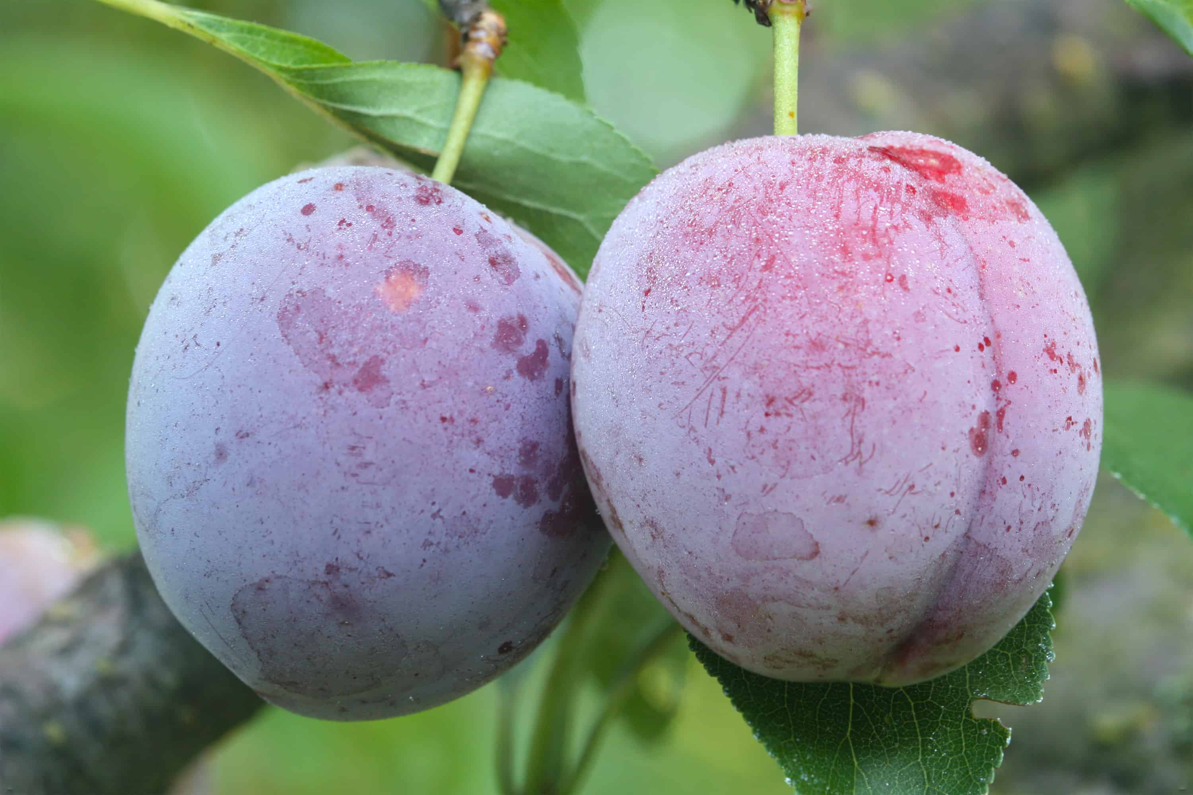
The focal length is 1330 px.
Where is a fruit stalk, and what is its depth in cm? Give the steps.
Position in the image: (470, 86)
Opposite edges: (443, 183), (493, 11)
Size in pixels = √((493 − 443)² + (183 − 11)²) = 179 px
Actual size ≈ 1.8 cm
Depth = focal length × actual size ÷ size in pixels = 1330 × 1.8 ÷ 179 = 13.4 cm
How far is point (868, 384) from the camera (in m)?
0.099
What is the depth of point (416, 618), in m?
0.114
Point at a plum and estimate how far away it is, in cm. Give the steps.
Position in the image: (839, 404)
Opposite edges: (753, 142), (929, 676)
Size in pixels = √((929 − 753)² + (676 − 142)²) = 562 px
Actual size ≈ 4.4 cm
Depth = focal length × actual size ÷ size in pixels = 1330 × 4.4 ÷ 562 = 10.4 cm
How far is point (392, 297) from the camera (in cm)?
11.2
